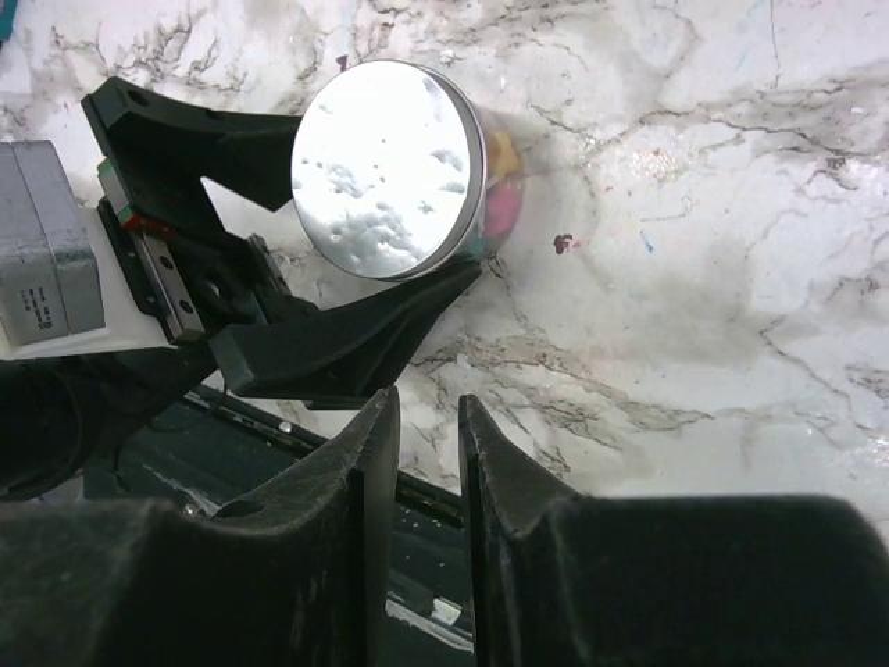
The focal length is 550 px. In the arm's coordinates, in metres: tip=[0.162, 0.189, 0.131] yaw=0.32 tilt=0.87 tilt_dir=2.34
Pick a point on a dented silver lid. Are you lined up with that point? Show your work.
Dented silver lid: pixel (386, 167)
Where the gripper would land if lowered vertically: (557, 352)
Error right in the image ≈ -0.047 m
Error up in the image ≈ 0.078 m
Image right, in the arm's axes = (cos(yaw), sin(yaw)) = (cos(0.32), sin(0.32)) = (0.949, 0.315)
Image up, in the arm's axes = (-sin(yaw), cos(yaw)) = (-0.315, 0.949)
Move = error right × image right + error up × image up = -0.047 × (0.949, 0.315) + 0.078 × (-0.315, 0.949) = (-0.069, 0.059) m
Target = tip + move = (0.162, 0.189) + (-0.069, 0.059) = (0.093, 0.248) m
Length of the move = √((-0.069)² + 0.059²) = 0.091 m
Lined up (within 0.02 m)? 0.091 ≥ 0.02, so no
